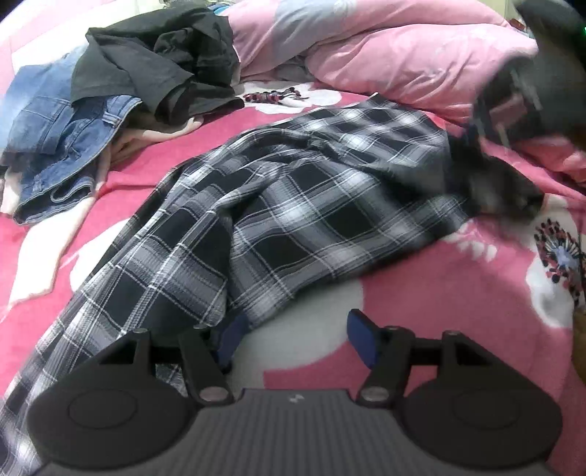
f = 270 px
[INFO] distance the dark shirt at (158, 62) to the spot at (397, 432): 48 cm
[INFO] the pink duvet at (366, 48) z-depth: 37 cm
[INFO] measured distance the pink blanket at (458, 293) to the pink duvet at (366, 48): 44 cm
[INFO] the plaid garment at (278, 205) camera distance: 21 cm
[INFO] the dark shirt at (158, 62) depth from viewpoint: 31 cm
